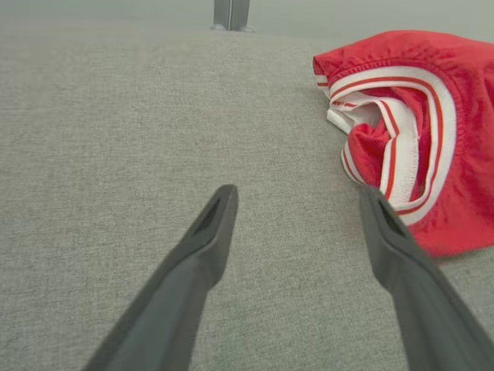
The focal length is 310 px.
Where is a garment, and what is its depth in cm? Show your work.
Position in the image: (432, 92)
Endpoints: (416, 31), (479, 247)
Span in pixels = √((479 - 416)² + (247 - 31)²) = 225 px
Actual span ≈ 16.7 cm
Distance = focal length × actual span / span in pixels = 310 × 16.7 / 225 = 23.0 cm
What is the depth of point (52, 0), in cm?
54.4
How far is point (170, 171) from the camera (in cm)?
21.3
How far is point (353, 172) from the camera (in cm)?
23.9
